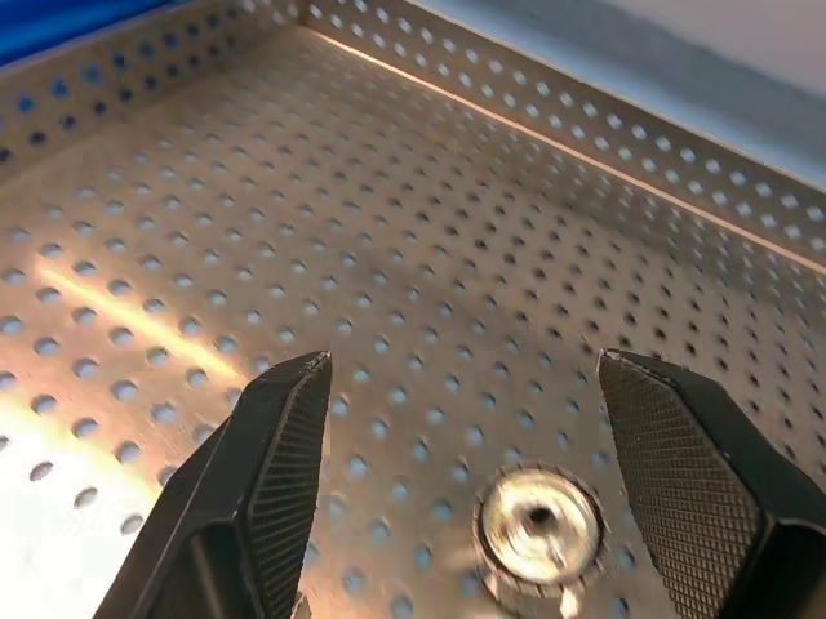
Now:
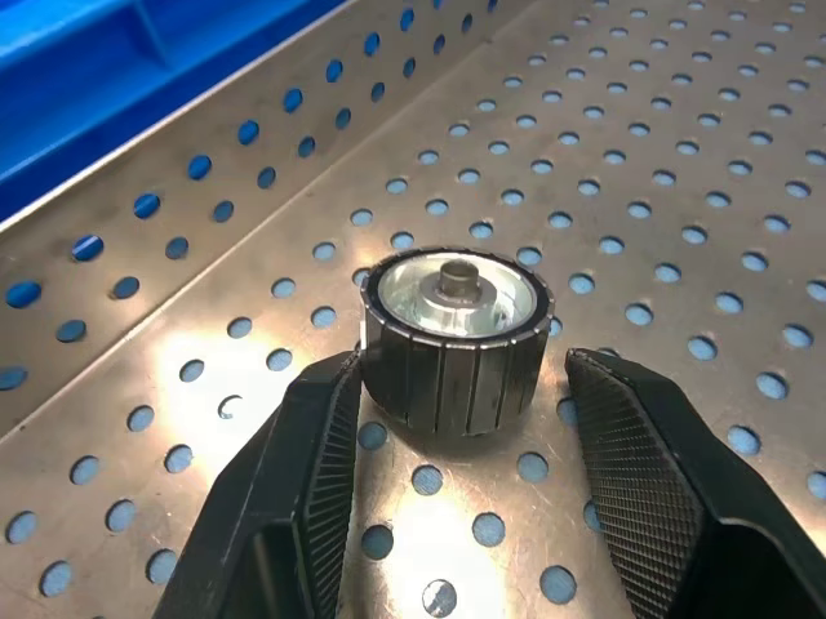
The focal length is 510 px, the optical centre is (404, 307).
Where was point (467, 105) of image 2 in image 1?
[98, 172]
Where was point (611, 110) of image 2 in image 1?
[211, 184]
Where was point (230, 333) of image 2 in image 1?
out of view
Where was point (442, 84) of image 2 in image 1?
[80, 154]
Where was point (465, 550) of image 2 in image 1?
[23, 479]
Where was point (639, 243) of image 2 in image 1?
[203, 277]
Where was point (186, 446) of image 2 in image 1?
out of view
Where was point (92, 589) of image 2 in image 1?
out of view
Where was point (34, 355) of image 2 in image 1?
out of view
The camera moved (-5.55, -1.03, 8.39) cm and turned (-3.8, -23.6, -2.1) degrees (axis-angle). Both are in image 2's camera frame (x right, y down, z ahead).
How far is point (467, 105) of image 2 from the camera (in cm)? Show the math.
Match in image 1: (98, 172)
Lens distortion: small
Without the rotation = (98, 172) rotated by (3.8, 23.6, 2.1) degrees = (340, 150)
Shift in x = 340 - 467 = -127 px
Pixels from centre = 340 - 404 = -64 px
Depth = (focal length * move right - pixels from centre * move ahead) / shift = (510 * (-5.55) - (-64) * 8.39) / (-127) = (-2830.5 - (-536.96)) / (-127) = -2293.54 / (-127) = 18.1 cm
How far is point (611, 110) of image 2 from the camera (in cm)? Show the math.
Match in image 1: (211, 184)
Lens distortion: small
Without the rotation = (211, 184) rotated by (3.8, 23.6, 2.1) degrees = (433, 153)
Shift in x = 433 - 611 = -178 px
Pixels from centre = 433 - 404 = 29 px
Depth = (focal length * move right - pixels from centre * move ahead) / shift = (510 * (-5.55) - 29 * 8.39) / (-178) = (-2830.5 - 243.31) / (-178) = -3073.81 / (-178) = 17.3 cm
